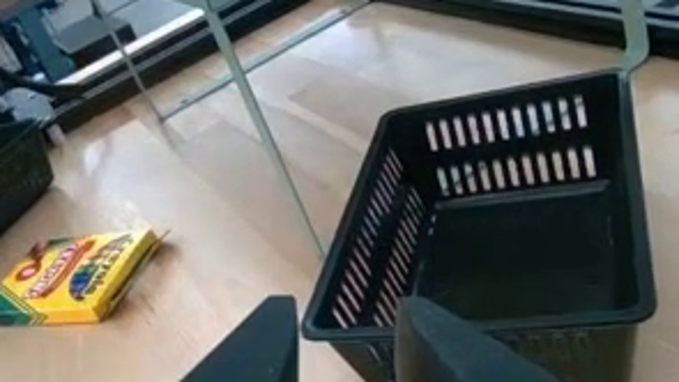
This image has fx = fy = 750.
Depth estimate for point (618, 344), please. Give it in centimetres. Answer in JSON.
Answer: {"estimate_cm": 22.8}
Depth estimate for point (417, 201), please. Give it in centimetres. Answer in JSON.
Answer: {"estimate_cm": 37.3}
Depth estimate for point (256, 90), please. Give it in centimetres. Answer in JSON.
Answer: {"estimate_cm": 61.1}
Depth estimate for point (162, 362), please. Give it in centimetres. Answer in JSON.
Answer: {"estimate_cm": 35.9}
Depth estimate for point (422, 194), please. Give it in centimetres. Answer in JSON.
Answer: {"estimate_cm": 37.9}
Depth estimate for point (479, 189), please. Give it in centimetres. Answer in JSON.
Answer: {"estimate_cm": 37.5}
